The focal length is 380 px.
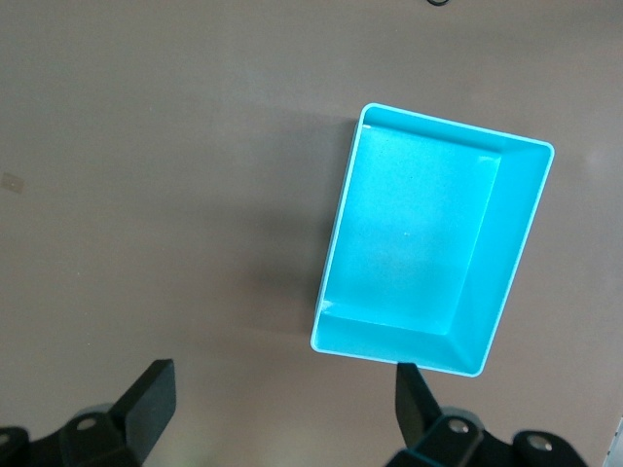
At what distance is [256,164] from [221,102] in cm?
9.7

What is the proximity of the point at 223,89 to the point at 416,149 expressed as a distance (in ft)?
0.929

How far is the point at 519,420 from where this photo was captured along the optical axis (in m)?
0.645

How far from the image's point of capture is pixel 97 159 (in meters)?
0.530

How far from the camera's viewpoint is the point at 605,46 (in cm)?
52.1

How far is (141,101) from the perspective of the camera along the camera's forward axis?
1.694 feet

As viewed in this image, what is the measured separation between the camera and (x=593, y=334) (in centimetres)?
61.5

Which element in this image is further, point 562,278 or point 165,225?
point 562,278

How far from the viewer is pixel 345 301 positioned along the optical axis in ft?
1.917

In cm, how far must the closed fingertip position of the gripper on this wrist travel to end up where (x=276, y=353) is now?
46.1

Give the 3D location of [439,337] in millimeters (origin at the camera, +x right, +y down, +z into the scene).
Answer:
(195, 159, 583)

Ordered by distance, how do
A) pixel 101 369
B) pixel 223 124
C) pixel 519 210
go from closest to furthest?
1. pixel 519 210
2. pixel 223 124
3. pixel 101 369

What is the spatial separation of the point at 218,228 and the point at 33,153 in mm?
277

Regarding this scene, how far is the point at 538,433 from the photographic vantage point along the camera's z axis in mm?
99

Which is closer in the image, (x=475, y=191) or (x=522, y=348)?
(x=475, y=191)

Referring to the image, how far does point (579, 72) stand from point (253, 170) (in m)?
0.482

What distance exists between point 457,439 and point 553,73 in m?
0.593

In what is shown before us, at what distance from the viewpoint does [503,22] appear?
1.674ft

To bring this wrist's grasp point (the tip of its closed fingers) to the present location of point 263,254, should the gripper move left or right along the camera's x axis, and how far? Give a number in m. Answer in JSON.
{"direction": "left", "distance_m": 0.065}

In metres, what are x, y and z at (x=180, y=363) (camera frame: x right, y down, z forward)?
(-0.214, 0.206, 0.602)

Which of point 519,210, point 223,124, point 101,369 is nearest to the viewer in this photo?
point 519,210

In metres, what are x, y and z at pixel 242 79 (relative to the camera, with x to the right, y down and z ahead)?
(-0.097, -0.214, 0.514)

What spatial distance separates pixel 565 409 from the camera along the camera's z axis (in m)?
0.643

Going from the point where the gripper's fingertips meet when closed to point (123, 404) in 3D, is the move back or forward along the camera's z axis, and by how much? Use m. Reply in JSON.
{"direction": "back", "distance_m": 0.047}

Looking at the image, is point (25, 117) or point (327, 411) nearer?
point (25, 117)

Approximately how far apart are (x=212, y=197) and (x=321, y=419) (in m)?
0.409

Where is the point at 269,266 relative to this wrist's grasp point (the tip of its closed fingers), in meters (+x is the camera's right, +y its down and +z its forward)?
(-0.057, -0.013, 0.408)
